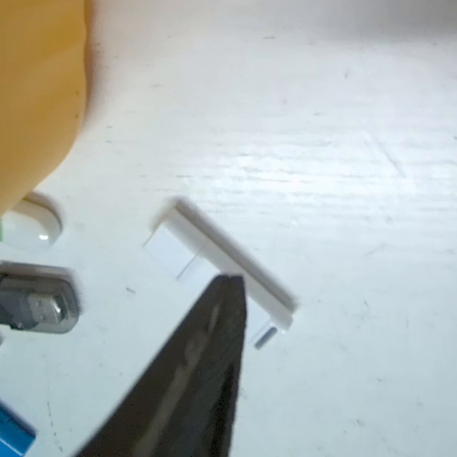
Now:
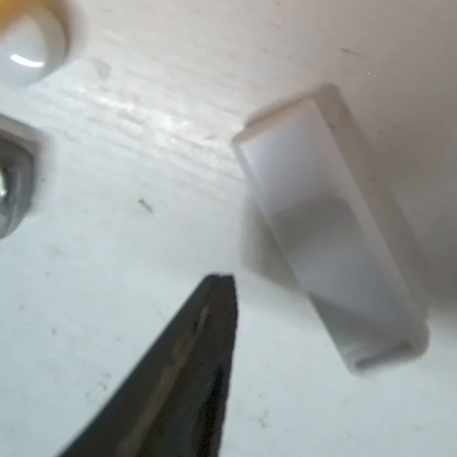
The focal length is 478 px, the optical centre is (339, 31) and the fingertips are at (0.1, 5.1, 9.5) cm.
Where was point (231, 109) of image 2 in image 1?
[144, 226]
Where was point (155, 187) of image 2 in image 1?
[130, 279]
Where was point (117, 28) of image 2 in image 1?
[77, 204]
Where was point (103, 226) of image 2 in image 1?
[117, 307]
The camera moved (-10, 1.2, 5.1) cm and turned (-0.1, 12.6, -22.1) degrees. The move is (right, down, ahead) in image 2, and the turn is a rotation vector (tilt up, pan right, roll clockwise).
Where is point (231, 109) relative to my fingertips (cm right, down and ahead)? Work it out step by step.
In image 1: (144, 226)
Lens distortion: small
Without the rotation = (144, 226) rotated by (0.1, -12.6, 22.1) degrees = (-62, 131)
Disparity in x = -62 − 231 = -293 px
Pixels from centre = -62 − 339 = -401 px
Depth = (focal length × move right − pixels from centre × move ahead) ÷ disparity = (478 × (-10) − (-401) × 5.1) ÷ (-293) = (-4780 − (-2045.1)) ÷ (-293) = -2734.9 ÷ (-293) = 9.3 cm
Right of the camera = (x − centre x) × depth ÷ focal length = (231 − 339) × 9.3 ÷ 478 = -2.1 cm
Down from the camera = (y − centre y) × depth ÷ focal length = (109 − 31) × 9.3 ÷ 478 = 1.5 cm
Offset = (right, down, depth) − fingertips = (-2.1, 1.5, 9.3) − (0.1, 5.1, 9.5) = (-2.2, -3.6, -0.2) cm
If I closed now, would that point be between the fingertips? no
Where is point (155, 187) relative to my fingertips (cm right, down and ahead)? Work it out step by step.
In image 1: (130, 279)
Lens distortion: small
Without the rotation = (130, 279) rotated by (0.1, -12.6, 22.1) degrees = (-105, 183)
Disparity in x = -105 − 155 = -260 px
Pixels from centre = -105 − 339 = -444 px
Depth = (focal length × move right − pixels from centre × move ahead) ÷ disparity = (478 × (-10) − (-444) × 5.1) ÷ (-260) = (-4780 − (-2264.4)) ÷ (-260) = -2515.6 ÷ (-260) = 9.7 cm
Right of the camera ≈ -3.7 cm
Down from the camera ≈ 3.0 cm
Offset = (right, down, depth) − fingertips = (-3.7, 3.0, 9.7) − (0.1, 5.1, 9.5) = (-3.8, -2.1, 0.2) cm
If I closed now, would that point be between the fingertips? maybe
